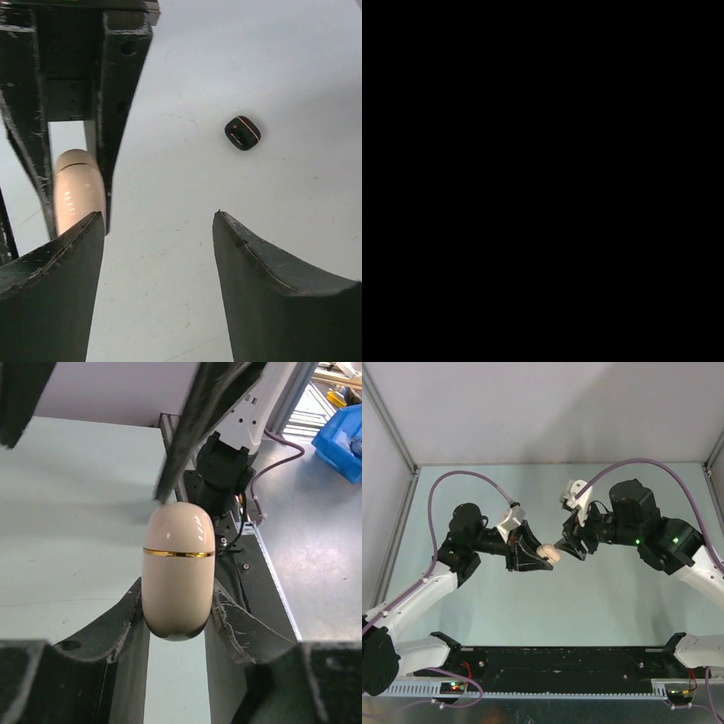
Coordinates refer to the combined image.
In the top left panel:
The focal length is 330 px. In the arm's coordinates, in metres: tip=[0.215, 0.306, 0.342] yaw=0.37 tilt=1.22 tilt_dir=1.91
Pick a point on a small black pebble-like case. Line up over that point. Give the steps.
Small black pebble-like case: at (243, 133)
Going straight down, the gripper lands at: (142, 268)
Error right in the picture ≈ 0.151 m
Error up in the picture ≈ 0.200 m
Picture right, in the arm's axes = (cos(yaw), sin(yaw)) = (cos(0.37), sin(0.37)) = (0.932, 0.362)
Picture up, in the arm's axes = (-sin(yaw), cos(yaw)) = (-0.362, 0.932)
Move = error right * picture right + error up * picture up = 0.151 * (0.932, 0.362) + 0.200 * (-0.362, 0.932) = (0.068, 0.241) m
New position = tip + move = (0.215, 0.306) + (0.068, 0.241) = (0.283, 0.547) m
Length of the move = sqrt(0.068^2 + 0.241^2) = 0.250 m
Already lined up (within 0.02 m)? 0.250 >= 0.02, so no
